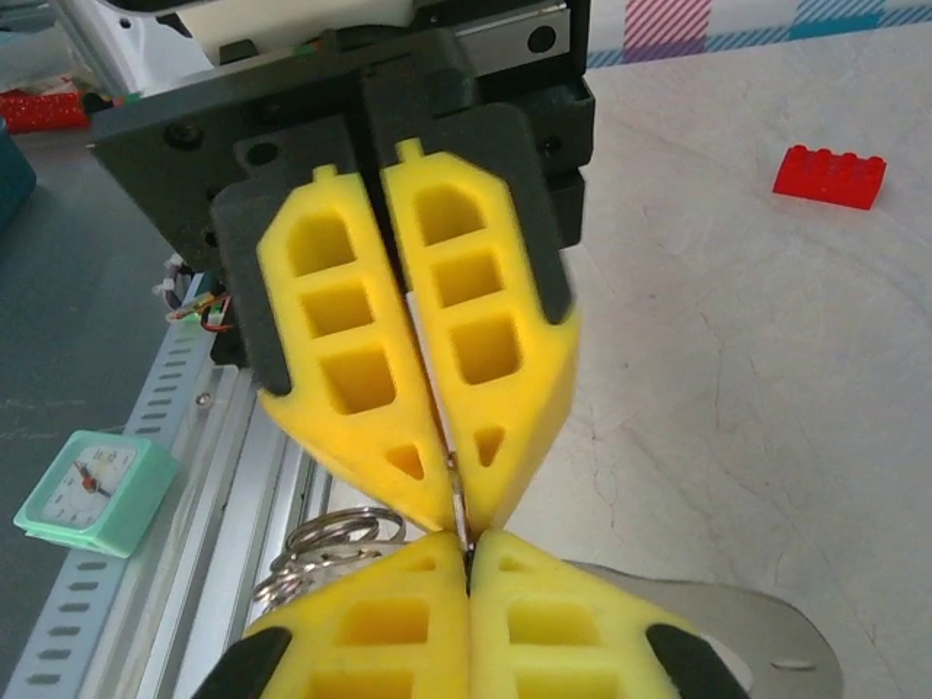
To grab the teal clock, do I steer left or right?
left

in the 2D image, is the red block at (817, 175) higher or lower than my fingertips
higher

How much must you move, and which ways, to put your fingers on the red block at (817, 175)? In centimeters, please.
right: 25.1 cm, up: 0.7 cm and forward: 34.9 cm

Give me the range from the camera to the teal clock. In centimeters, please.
31.1 cm

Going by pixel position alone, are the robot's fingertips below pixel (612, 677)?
no

